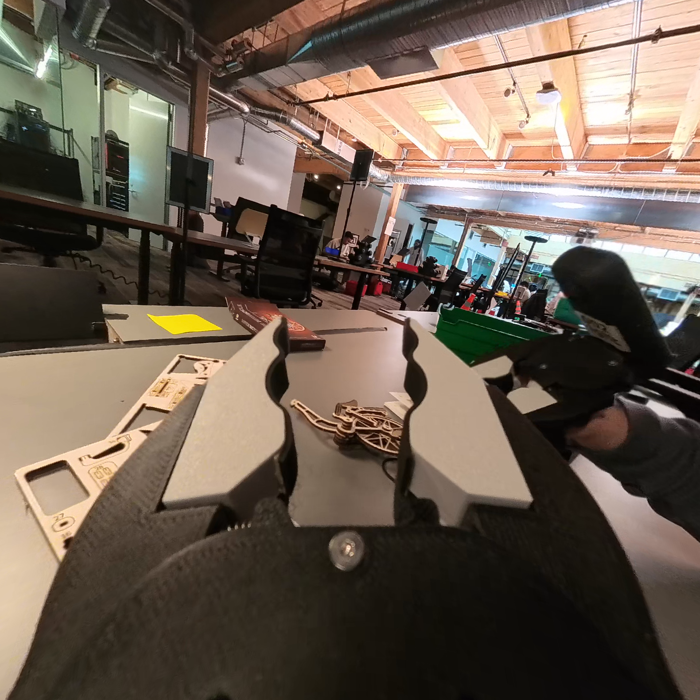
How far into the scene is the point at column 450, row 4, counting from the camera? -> 2.1 metres
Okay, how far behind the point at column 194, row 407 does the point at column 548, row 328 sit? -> 1.6 metres
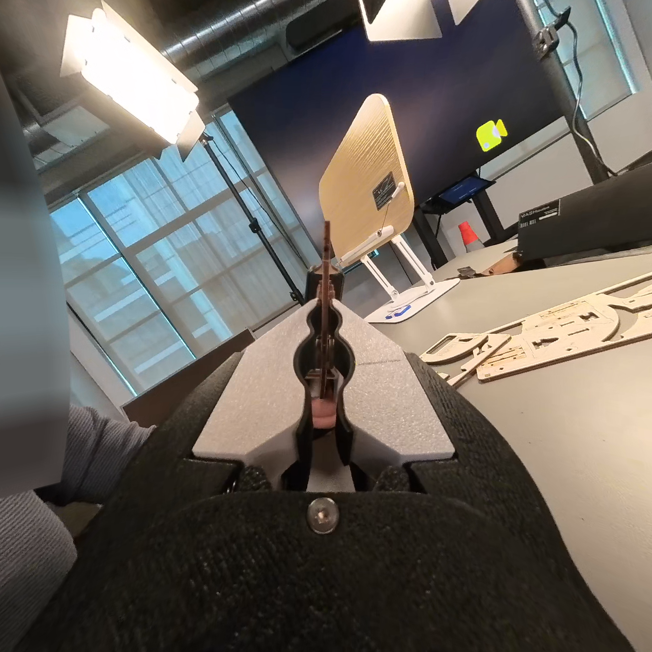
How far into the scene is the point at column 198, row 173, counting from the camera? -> 2.8 metres
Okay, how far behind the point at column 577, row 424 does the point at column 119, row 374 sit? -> 2.7 metres
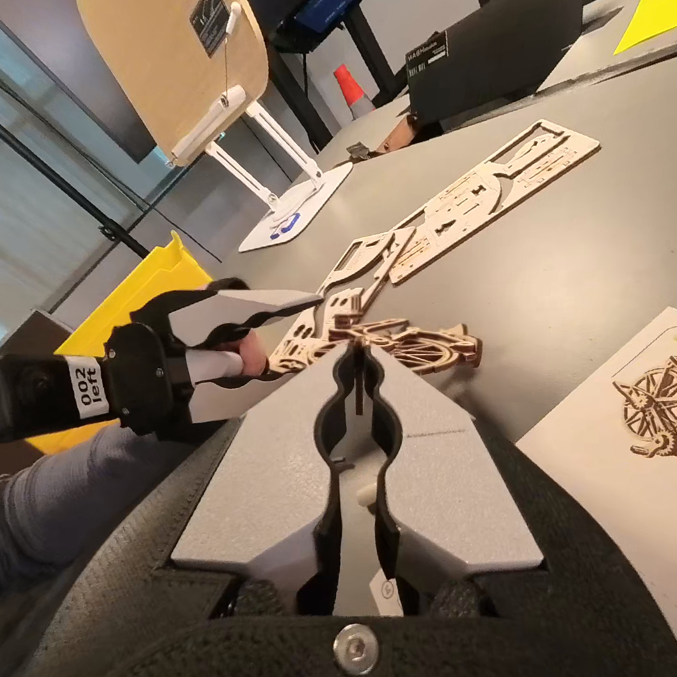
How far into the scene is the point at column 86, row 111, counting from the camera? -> 1.3 metres
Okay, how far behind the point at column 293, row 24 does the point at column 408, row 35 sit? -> 1.8 metres
